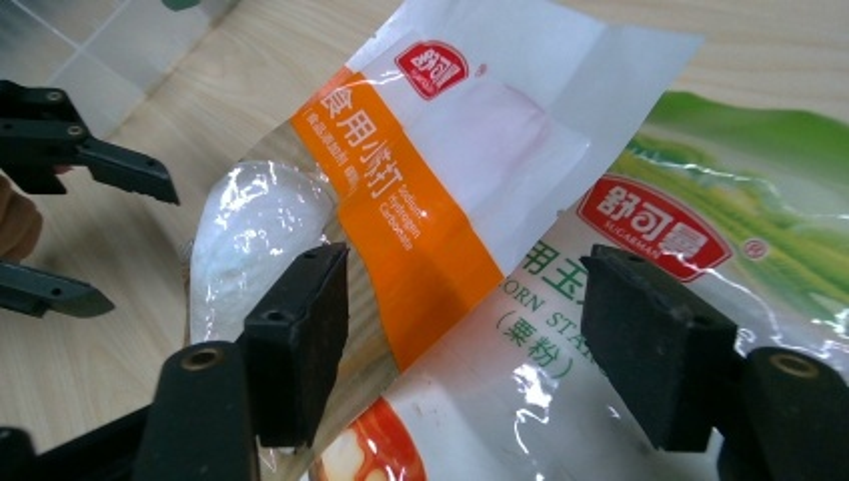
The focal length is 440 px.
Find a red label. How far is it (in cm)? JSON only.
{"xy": [641, 219], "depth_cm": 12.2}
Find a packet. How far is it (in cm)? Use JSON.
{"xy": [461, 199], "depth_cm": 13.6}
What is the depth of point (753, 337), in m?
0.102
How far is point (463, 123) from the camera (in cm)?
15.1
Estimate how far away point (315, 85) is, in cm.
26.5
